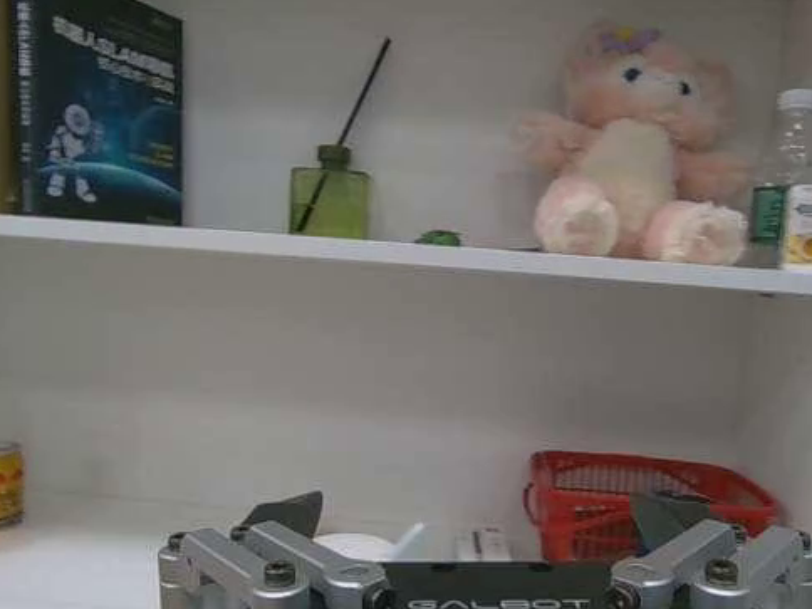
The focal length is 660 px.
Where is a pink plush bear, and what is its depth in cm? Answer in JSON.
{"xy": [636, 192], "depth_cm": 65.1}
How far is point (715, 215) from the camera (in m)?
0.580
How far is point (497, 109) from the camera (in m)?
0.782
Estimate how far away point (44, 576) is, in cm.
63.5
